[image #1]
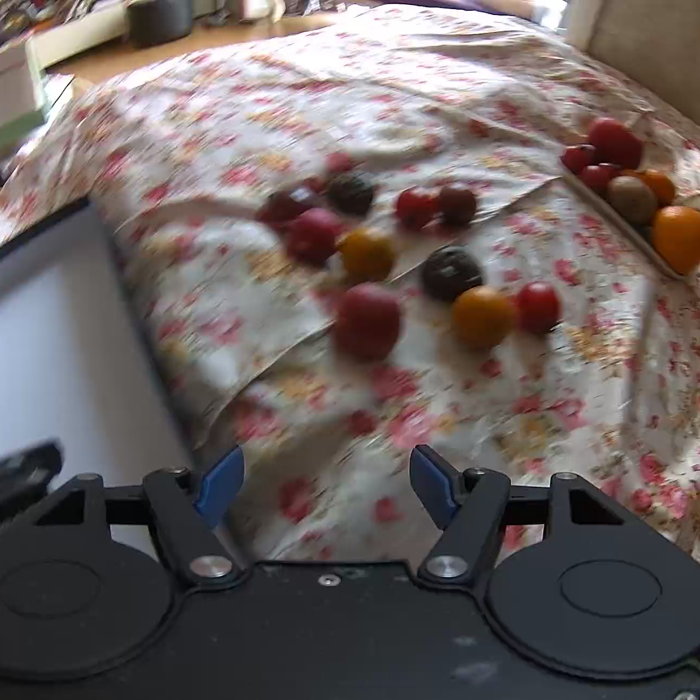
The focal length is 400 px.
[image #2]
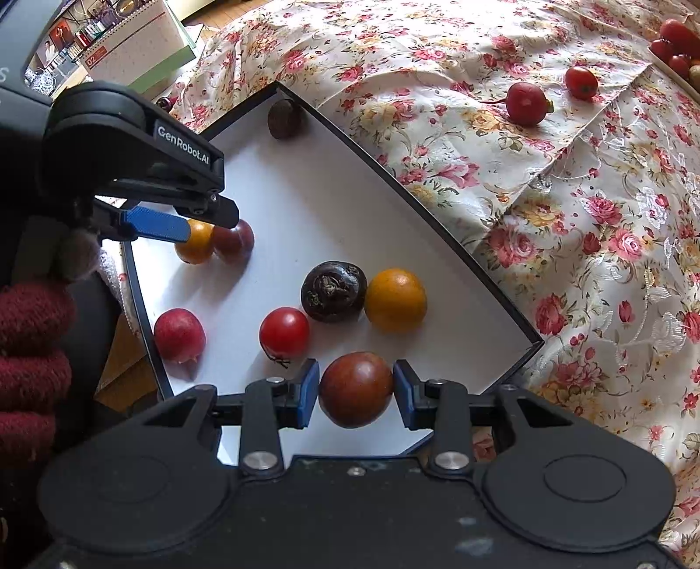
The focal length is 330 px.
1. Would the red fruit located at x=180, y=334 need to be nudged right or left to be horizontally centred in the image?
right
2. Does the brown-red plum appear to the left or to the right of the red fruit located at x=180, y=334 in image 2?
right
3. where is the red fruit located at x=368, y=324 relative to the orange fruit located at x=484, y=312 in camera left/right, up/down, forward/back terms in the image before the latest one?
2.6 inches to the left / 0.3 inches down / 0.1 inches forward
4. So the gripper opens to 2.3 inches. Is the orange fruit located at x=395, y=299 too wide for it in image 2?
no
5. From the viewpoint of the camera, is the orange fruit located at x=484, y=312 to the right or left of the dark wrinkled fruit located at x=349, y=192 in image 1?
right
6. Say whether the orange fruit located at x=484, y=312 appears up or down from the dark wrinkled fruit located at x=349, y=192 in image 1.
down
